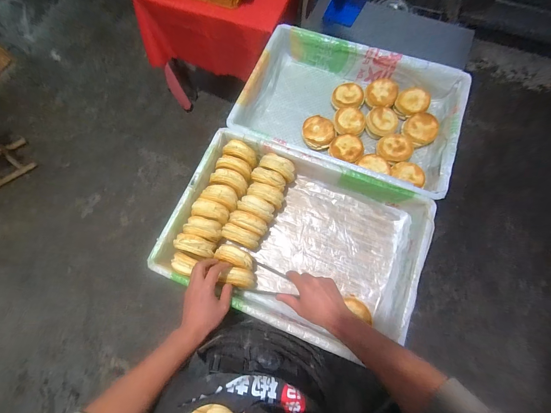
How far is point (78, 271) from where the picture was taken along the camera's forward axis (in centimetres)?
150.3

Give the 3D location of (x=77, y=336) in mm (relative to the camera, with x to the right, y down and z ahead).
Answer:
(-1171, 771, 1448)

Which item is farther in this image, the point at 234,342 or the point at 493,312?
the point at 493,312

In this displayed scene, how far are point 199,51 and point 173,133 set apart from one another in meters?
0.608

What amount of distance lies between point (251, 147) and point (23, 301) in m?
1.818

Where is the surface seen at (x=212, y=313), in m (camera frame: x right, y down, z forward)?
(-0.128, 0.217, 0.495)

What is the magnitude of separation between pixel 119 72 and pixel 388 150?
2.136 m

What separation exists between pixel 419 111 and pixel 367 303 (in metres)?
0.613

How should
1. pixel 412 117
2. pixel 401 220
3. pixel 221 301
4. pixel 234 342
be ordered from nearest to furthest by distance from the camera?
pixel 234 342, pixel 221 301, pixel 401 220, pixel 412 117

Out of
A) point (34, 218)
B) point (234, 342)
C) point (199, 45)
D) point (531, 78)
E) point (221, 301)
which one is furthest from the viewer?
point (531, 78)

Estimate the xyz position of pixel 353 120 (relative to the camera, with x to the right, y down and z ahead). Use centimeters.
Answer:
(24.2, -26.6, 76.9)

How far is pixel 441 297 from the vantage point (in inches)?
56.72

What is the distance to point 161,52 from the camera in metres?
1.399

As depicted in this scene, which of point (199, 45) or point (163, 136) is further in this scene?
point (163, 136)

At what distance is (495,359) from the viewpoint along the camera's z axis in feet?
4.155

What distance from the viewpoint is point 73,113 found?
1.735 metres

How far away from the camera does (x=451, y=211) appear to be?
6.115ft

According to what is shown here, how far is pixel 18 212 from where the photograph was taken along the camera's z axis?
1645 mm

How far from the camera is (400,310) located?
1.786ft

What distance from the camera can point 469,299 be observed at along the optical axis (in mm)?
1424

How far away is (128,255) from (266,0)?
62.84 inches

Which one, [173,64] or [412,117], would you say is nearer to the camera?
[412,117]

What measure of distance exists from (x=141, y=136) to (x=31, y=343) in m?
1.413
